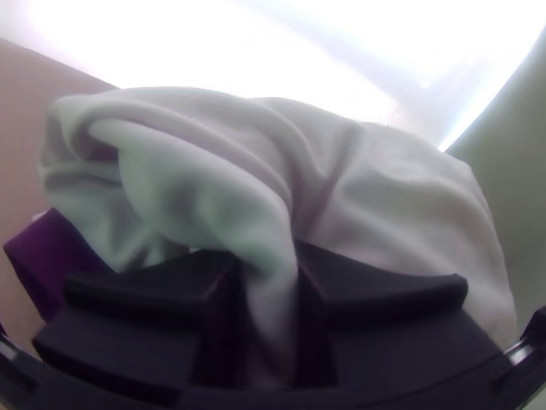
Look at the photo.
Euclidean point [410, 33]–point [70, 53] (m): 0.596
point [70, 53] distance to camera (m): 0.270
point [139, 17] vs point [468, 155] nearer: point [139, 17]
